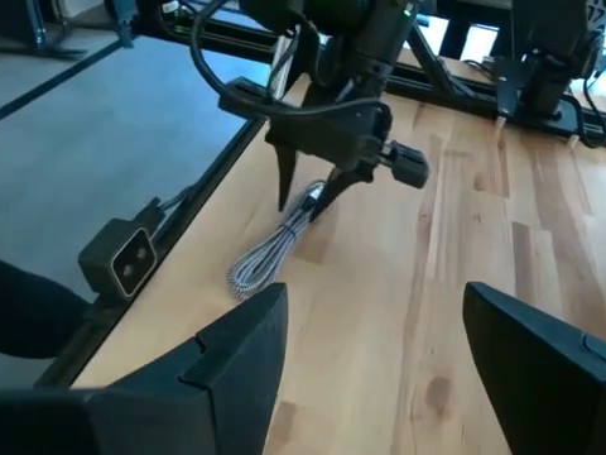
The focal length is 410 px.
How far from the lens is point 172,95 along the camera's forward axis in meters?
2.175

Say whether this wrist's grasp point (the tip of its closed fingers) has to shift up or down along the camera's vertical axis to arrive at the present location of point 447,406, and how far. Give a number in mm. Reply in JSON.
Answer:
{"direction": "down", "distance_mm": 113}

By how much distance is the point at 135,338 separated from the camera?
320mm

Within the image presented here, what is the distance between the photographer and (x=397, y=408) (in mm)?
290

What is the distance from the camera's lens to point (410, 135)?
53.8cm

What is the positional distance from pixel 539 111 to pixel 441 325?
408 mm

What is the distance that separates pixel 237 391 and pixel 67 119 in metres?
2.239

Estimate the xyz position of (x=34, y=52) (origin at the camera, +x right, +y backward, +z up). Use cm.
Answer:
(-150.5, -245.1, 98.8)

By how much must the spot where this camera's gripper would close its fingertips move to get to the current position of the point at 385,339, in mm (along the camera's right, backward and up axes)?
(46, -220, -73)

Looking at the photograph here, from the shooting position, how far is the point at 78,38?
262.3 centimetres

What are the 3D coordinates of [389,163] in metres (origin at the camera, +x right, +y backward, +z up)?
(0.073, -0.338, 0.054)

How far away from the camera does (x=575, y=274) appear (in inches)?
15.14

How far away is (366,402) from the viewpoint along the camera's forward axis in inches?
11.49

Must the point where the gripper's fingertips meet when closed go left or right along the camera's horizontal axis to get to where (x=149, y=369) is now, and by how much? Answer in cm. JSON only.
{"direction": "left", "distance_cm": 4.5}

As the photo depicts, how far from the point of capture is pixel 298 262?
37.9cm

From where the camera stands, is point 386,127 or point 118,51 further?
point 118,51

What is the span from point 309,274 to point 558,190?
34.0 cm

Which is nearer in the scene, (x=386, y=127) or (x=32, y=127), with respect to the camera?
(x=386, y=127)

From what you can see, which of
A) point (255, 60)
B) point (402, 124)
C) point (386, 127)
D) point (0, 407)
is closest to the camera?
point (0, 407)

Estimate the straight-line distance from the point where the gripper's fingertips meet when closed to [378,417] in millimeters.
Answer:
215

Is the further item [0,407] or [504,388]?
[504,388]

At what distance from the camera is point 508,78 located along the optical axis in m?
0.620

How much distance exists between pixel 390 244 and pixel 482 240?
0.333 ft

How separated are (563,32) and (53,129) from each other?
2026mm

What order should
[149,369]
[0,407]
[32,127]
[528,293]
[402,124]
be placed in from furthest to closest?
[32,127]
[402,124]
[528,293]
[149,369]
[0,407]

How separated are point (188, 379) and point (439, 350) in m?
0.302

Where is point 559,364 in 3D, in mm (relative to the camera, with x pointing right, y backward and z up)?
(42, -62, -22)
